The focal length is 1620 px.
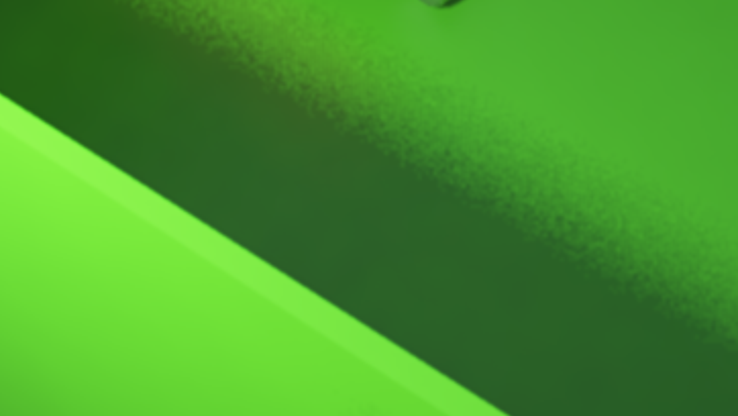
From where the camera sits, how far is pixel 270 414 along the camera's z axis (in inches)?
13.63

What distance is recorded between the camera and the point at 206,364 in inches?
13.73

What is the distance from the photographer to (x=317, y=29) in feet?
2.081

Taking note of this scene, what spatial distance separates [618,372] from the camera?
1.800 ft
